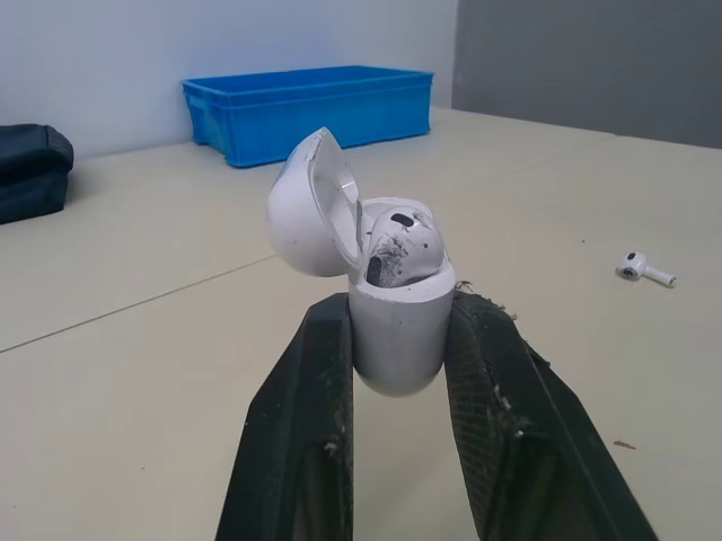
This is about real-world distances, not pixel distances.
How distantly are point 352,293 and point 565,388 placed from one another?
38mm

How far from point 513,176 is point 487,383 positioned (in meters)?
0.421

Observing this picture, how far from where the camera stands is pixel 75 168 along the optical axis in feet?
1.670

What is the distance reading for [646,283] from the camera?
26.1cm

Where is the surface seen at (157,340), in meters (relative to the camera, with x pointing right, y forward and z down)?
(-0.107, 0.229, 0.037)

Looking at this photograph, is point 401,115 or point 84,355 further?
point 401,115

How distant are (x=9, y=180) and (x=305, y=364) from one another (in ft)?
1.434

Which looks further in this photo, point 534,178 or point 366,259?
point 534,178

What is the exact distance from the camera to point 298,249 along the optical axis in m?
0.071

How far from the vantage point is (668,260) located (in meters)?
0.282

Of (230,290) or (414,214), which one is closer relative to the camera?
(414,214)

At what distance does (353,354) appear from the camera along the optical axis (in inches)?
3.39

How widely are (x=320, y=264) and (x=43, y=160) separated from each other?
42.5 cm

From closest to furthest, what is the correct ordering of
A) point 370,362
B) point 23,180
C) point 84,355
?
point 370,362 → point 84,355 → point 23,180

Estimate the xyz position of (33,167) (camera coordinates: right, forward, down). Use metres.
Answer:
(-0.288, 0.383, -0.089)

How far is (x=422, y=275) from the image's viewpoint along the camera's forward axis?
78mm

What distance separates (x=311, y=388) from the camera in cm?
6.4

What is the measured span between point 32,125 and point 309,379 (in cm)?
55.9

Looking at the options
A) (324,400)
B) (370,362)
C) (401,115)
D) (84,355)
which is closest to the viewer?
(324,400)

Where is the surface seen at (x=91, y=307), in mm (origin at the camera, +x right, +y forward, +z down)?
(-159, 258, 22)

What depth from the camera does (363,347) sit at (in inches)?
3.25

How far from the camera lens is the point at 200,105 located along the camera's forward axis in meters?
0.520
